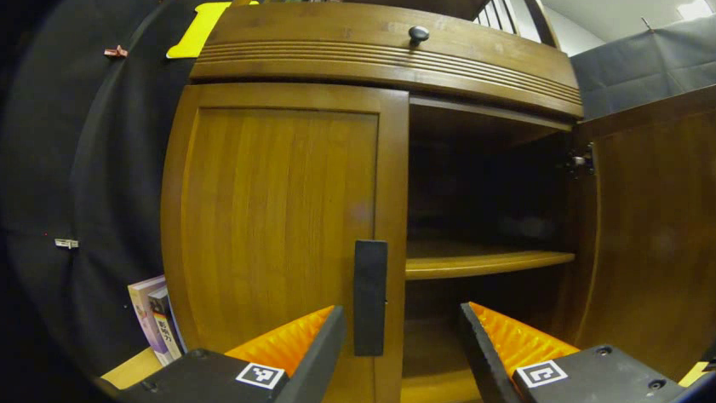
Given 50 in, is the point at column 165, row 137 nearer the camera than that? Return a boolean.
true

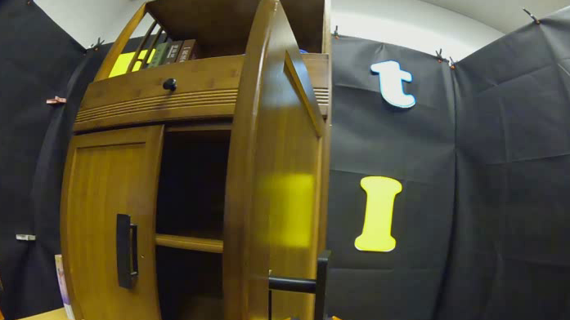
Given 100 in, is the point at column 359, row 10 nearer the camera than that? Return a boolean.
true

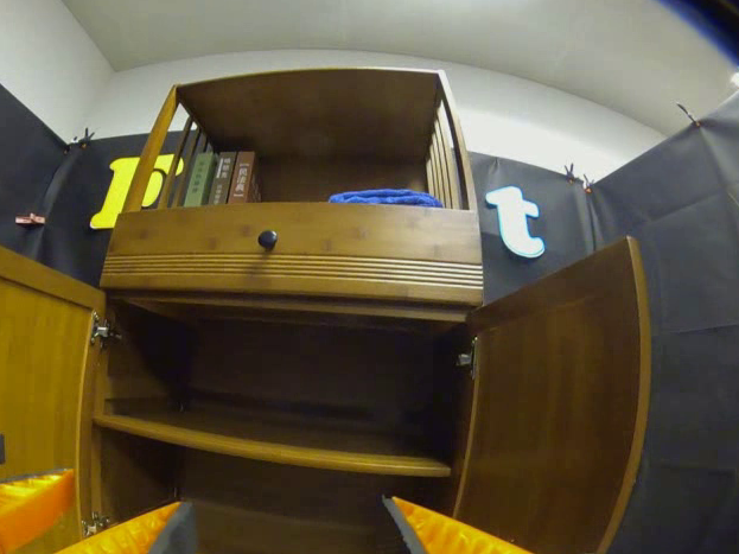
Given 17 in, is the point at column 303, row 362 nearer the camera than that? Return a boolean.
false

